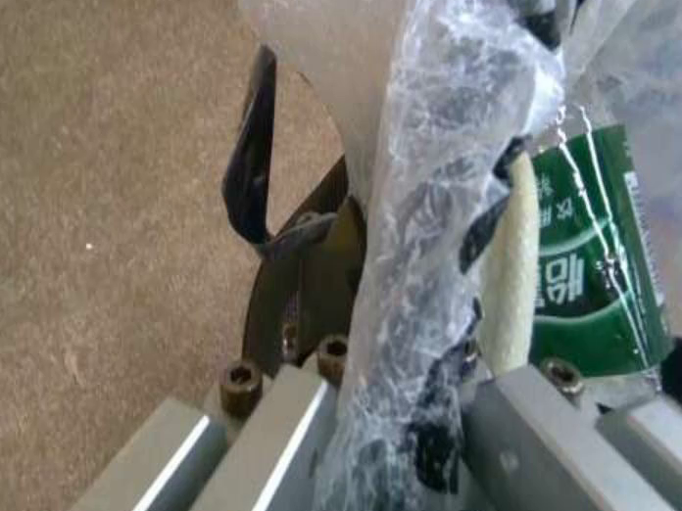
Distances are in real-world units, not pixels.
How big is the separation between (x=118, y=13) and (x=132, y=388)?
30.7cm

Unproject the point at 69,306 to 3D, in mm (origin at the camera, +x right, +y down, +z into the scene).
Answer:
(-224, 32, 384)

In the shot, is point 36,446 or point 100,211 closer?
point 36,446

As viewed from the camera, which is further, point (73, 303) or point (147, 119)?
point (147, 119)

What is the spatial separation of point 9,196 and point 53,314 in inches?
3.73

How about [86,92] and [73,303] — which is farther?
[86,92]

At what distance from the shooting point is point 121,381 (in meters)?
0.38

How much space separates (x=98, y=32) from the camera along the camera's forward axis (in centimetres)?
48.1

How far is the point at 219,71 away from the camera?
50.8cm

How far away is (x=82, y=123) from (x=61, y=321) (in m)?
0.15

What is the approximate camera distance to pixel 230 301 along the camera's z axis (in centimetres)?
42.5

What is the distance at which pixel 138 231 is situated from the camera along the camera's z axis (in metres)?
0.42

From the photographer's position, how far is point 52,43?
46.1 cm

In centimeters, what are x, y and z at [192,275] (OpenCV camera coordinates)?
(-13.3, 1.3, 42.2)

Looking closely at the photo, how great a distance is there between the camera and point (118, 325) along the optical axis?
1.279ft

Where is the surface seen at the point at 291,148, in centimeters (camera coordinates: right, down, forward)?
(-5.3, -8.6, 50.5)

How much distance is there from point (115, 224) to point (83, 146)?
7.0 cm

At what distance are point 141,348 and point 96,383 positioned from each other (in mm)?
39

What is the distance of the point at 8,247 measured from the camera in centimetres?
38.6

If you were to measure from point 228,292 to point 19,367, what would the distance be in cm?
16.8

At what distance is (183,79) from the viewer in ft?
1.61
